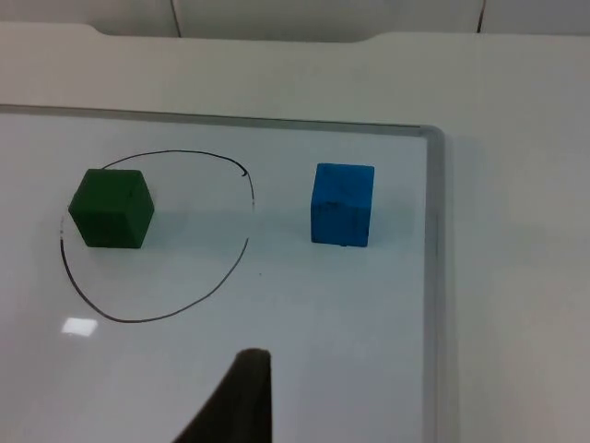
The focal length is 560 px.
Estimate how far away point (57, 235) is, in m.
0.510
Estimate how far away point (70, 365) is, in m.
0.422
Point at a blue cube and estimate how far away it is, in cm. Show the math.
Pixel: (343, 186)
Endpoints: (337, 243), (344, 164)
Apparent size = sqrt((344 - 337)**2 + (243 - 164)**2) = 79 px
True size ~ 6.7 cm
Distance = focal length * true size / apparent size = 560 * 6.7 / 79 = 47.5 cm
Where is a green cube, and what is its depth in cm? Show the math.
Pixel: (112, 207)
Endpoints: (69, 207), (153, 210)
Apparent size = sqrt((153 - 69)**2 + (210 - 207)**2) = 84 px
True size ~ 7.3 cm
Distance = focal length * true size / apparent size = 560 * 7.3 / 84 = 48.7 cm
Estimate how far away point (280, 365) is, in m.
0.409
